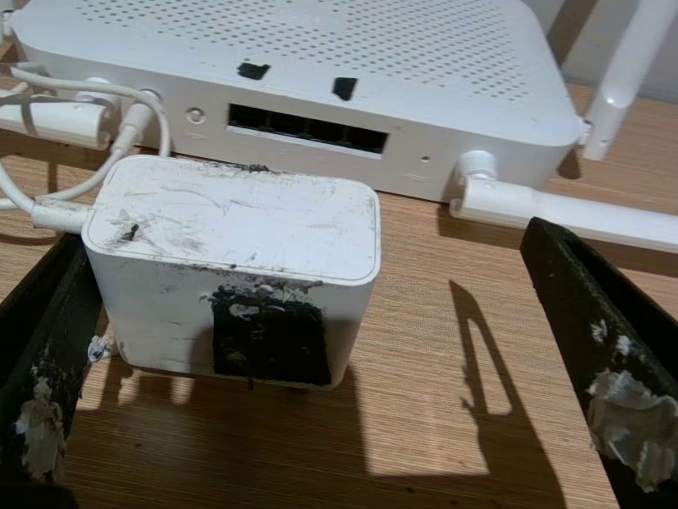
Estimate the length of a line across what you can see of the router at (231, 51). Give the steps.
Actual size ≈ 19.9 cm
Endpoints: (15, 11), (576, 115)
Size in the image = sqrt((576 - 15)^2 + (115 - 11)^2) = 571 px
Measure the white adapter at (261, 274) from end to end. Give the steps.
Actual size ≈ 4.9 cm
Endpoints: (89, 254), (372, 288)
Size in the image = sqrt((372 - 89)^2 + (288 - 254)^2) = 285 px
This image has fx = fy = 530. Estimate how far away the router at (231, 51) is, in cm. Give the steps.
Depth = focal length * actual size / size in the image = 530 * 19.9 / 571 = 18.5 cm
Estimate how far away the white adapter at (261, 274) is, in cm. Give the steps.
Depth = focal length * actual size / size in the image = 530 * 4.9 / 285 = 9.1 cm
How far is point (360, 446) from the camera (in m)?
0.14
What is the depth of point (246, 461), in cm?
13.4
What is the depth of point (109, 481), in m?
0.13
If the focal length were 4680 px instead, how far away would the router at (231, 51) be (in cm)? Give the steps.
Depth = focal length * actual size / size in the image = 4680 * 19.9 / 571 = 163.1 cm
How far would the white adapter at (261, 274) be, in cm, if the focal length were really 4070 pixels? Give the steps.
Depth = focal length * actual size / size in the image = 4070 * 4.9 / 285 = 70.0 cm
